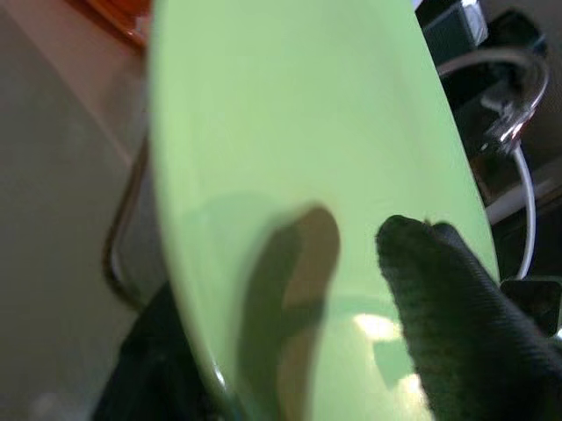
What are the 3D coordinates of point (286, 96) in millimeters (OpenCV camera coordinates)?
(1, -34, 103)

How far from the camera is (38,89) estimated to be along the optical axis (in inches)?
6.88

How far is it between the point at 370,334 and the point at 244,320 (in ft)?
0.187

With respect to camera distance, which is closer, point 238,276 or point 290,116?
point 238,276

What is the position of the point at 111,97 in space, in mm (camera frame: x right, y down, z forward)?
(-113, -74, 224)

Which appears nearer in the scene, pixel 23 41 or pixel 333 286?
pixel 333 286

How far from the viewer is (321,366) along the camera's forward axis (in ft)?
0.297

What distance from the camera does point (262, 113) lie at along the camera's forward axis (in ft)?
0.307

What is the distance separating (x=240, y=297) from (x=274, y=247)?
19 mm

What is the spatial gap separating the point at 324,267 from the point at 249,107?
0.049 m

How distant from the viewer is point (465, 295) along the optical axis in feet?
0.216

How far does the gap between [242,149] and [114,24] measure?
249 millimetres

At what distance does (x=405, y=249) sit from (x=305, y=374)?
0.127 feet

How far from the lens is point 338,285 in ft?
0.341

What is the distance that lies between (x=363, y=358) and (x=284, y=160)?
0.208 ft

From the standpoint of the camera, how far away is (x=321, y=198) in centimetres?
10.7

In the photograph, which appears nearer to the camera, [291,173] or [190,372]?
[190,372]

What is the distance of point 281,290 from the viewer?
0.083 m

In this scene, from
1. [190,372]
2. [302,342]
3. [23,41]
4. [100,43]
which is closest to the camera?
[190,372]

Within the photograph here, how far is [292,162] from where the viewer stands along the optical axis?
0.100 metres

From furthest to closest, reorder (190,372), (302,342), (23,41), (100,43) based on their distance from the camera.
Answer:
1. (100,43)
2. (23,41)
3. (302,342)
4. (190,372)

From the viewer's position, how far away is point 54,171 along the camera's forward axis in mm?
155

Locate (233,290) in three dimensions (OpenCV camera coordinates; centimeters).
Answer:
(-1.0, 1.6, 6.8)
